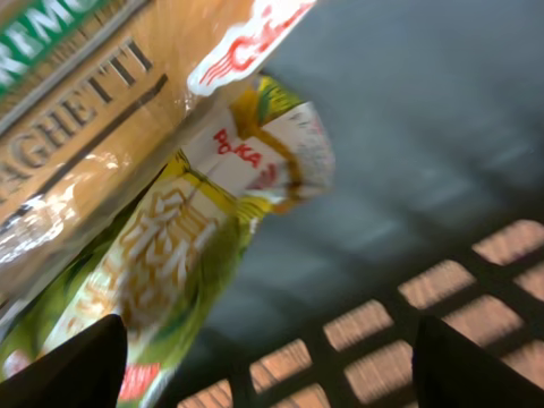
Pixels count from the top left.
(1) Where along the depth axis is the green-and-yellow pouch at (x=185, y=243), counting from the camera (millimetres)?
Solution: 95 mm
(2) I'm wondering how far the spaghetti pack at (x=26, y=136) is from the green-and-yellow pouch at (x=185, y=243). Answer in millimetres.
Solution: 44 mm
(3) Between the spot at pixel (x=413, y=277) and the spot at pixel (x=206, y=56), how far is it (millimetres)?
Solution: 130 mm
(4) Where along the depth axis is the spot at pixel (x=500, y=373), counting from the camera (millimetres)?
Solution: 65 mm
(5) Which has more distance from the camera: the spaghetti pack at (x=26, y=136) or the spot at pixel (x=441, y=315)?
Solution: The spot at pixel (x=441, y=315)
